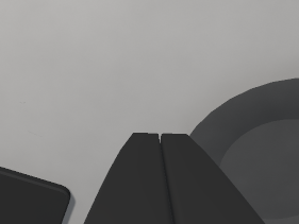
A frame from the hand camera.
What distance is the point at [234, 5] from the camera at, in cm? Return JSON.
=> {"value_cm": 24.3}
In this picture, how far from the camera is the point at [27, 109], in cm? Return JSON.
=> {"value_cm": 27.3}
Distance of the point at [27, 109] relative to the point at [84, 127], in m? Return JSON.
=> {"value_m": 0.045}
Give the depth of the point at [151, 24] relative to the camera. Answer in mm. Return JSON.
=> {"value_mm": 247}
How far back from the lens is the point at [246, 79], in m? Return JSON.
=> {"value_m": 0.266}
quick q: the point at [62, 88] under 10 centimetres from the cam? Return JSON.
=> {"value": false}
